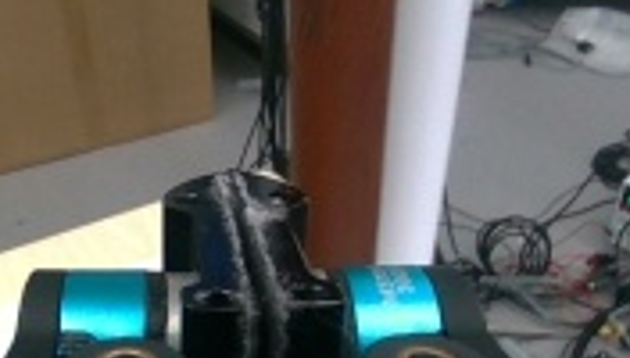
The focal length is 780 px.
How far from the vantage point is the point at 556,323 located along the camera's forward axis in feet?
5.094

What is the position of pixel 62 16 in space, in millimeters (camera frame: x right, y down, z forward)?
(-616, -401, 1841)

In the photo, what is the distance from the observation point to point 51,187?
74.40 inches

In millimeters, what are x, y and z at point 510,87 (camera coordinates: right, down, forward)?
(531, -256, 2382)

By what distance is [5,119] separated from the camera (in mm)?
1888

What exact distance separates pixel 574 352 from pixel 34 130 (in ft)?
4.377

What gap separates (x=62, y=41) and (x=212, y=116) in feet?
1.640

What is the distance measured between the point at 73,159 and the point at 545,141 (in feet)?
3.980

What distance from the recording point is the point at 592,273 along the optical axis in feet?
5.450

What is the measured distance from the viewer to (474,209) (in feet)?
6.166

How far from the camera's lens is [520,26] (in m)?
2.745

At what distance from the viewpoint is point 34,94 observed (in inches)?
74.75

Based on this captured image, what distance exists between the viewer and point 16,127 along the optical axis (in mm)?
1909

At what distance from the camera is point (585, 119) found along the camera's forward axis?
7.288 ft

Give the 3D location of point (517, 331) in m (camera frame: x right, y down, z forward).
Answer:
(0.361, 0.283, 1.537)
